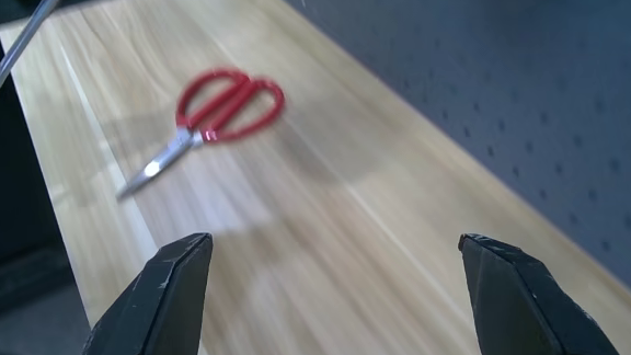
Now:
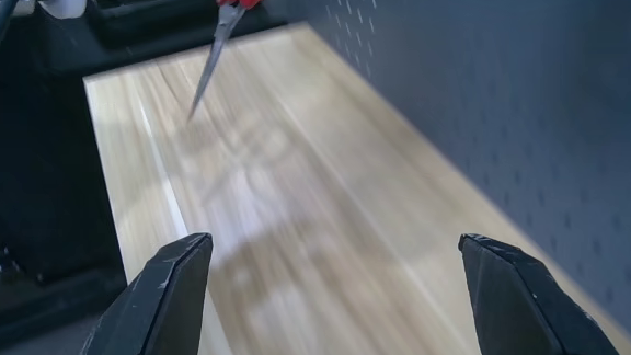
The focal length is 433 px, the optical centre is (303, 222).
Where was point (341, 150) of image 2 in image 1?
[280, 84]
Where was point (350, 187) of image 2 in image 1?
[290, 119]
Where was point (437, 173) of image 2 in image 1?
[378, 99]
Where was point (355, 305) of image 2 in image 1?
[300, 228]
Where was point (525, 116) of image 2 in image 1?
[456, 22]
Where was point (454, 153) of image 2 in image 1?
[392, 76]
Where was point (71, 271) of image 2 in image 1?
[18, 252]
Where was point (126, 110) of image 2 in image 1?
[48, 57]
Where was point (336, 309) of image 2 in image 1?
[282, 234]
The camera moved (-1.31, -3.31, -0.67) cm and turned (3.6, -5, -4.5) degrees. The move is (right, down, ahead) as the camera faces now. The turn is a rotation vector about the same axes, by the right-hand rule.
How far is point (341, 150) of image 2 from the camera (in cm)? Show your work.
In image 1: (280, 84)
Lens distortion: small
Without the rotation = (280, 84) rotated by (-3.6, 5, 4.5) degrees = (328, 114)
Disparity in y = 114 - 150 = -36 px
Pixels from centre = 114 - 222 = -108 px
Depth = (focal length * move down - pixels from centre * move ahead) / disparity = (433 * (-3.31) - (-108) * (-0.67)) / (-36) = (-1433.23 - 72.36) / (-36) = -1505.59 / (-36) = 41.8 cm
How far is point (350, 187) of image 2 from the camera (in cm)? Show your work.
In image 1: (290, 119)
Lens distortion: small
Without the rotation = (290, 119) rotated by (-3.6, 5, 4.5) degrees = (335, 148)
Disparity in y = 148 - 187 = -39 px
Pixels from centre = 148 - 222 = -74 px
Depth = (focal length * move down - pixels from centre * move ahead) / disparity = (433 * (-3.31) - (-74) * (-0.67)) / (-39) = (-1433.23 - 49.58) / (-39) = -1482.81 / (-39) = 38.0 cm
